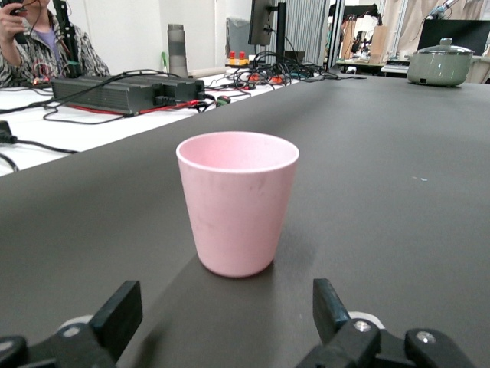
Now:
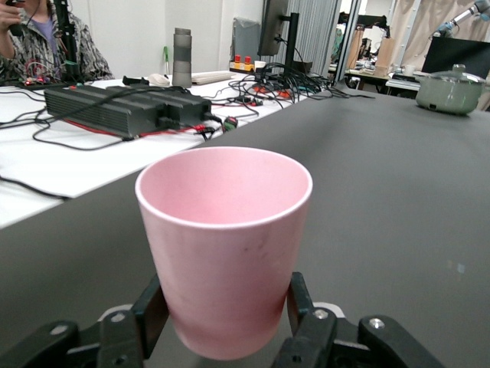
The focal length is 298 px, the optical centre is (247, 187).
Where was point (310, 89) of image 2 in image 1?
[303, 75]
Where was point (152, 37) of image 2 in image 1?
[150, 44]
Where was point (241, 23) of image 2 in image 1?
[234, 22]
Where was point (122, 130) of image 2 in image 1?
[123, 108]
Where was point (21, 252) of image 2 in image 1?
[40, 181]
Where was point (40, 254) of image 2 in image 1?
[56, 182]
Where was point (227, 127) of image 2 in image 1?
[220, 103]
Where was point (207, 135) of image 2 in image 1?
[200, 109]
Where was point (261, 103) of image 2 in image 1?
[254, 87]
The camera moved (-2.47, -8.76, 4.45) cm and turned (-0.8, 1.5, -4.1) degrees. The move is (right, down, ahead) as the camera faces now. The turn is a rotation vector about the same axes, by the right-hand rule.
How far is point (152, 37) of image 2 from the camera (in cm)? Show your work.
Match in image 1: (150, 44)
Lens distortion: small
Without the rotation = (150, 44) rotated by (0.8, -1.5, 4.1) degrees = (151, 31)
Parallax in y = 31 - 37 = -6 px, too small to triangulate
Depth ~ 260.2 cm
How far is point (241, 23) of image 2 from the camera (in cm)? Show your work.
Match in image 1: (234, 22)
Lens distortion: small
Without the rotation = (234, 22) rotated by (0.8, -1.5, 4.1) degrees = (238, 16)
Parallax in y = 16 - 23 = -7 px, too small to triangulate
Depth ~ 248.4 cm
